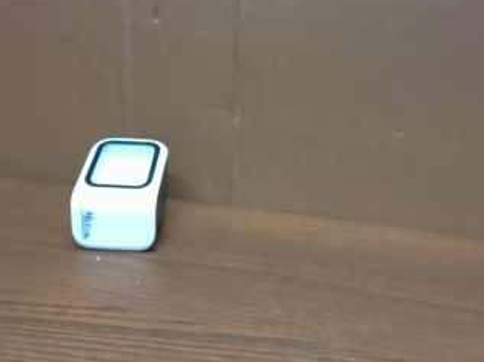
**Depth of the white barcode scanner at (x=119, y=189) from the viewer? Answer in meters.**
0.526 meters

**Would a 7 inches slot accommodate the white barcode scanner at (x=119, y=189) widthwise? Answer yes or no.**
yes

